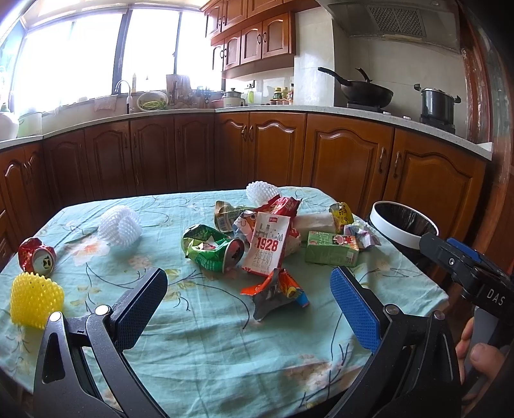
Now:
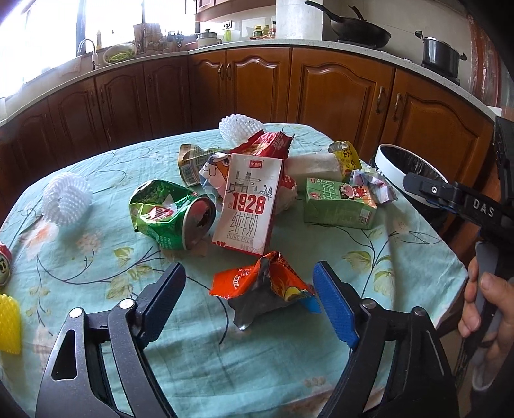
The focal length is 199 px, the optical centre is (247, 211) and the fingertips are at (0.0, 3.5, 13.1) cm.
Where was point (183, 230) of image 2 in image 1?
[224, 257]
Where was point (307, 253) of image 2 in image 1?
[304, 280]
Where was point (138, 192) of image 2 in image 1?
[189, 231]
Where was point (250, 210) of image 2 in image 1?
[268, 248]
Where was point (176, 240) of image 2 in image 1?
[218, 264]
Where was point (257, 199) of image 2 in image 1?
[273, 242]
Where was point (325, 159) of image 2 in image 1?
[324, 217]
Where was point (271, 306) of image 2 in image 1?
[278, 304]
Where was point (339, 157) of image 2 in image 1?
[335, 215]
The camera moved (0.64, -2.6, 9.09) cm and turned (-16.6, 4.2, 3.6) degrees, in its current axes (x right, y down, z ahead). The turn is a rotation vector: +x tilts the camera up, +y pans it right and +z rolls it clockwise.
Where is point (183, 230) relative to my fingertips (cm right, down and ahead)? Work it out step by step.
Same point in image 1: (224, 257)
Lens distortion: small
Corrected for the turn = (224, 257) rotated by (16.6, -4.2, -3.6) degrees = (211, 201)
Disparity in y = 201 - 230 = -29 px
Pixels from centre = 201 - 211 = -10 px
Depth = (focal length * move down - pixels from centre * move ahead) / disparity = (199 * (-2.6) - (-10) * 9.09) / (-29) = (-517.4 - (-90.9)) / (-29) = -426.5 / (-29) = 14.7 cm
Right of the camera ~ -4.9 cm
Down from the camera ~ 1.4 cm
From the fingertips = (right, down, depth) - fingertips = (-4.9, 1.4, 14.7) - (0.0, 3.5, 13.1) = (-4.9, -2.1, 1.6) cm
Between the fingers? no
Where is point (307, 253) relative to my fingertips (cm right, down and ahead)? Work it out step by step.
Same point in image 1: (304, 280)
Lens distortion: too large to triangulate
Estimated depth ~ 18.0 cm
Right of the camera ~ 5.7 cm
Down from the camera ~ 4.0 cm
From the fingertips = (right, down, depth) - fingertips = (5.7, 4.0, 18.0) - (0.0, 3.5, 13.1) = (5.7, 0.5, 4.9) cm
Between the fingers? no
